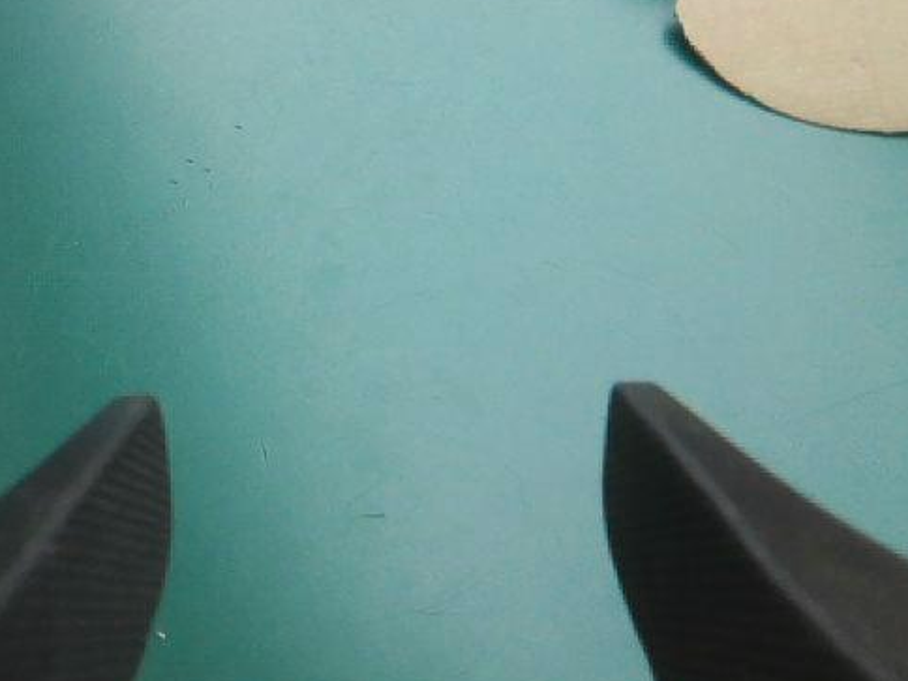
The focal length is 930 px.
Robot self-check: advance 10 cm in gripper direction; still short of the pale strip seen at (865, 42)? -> Yep
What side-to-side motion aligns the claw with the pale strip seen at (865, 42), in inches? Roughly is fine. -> 9 in to the right
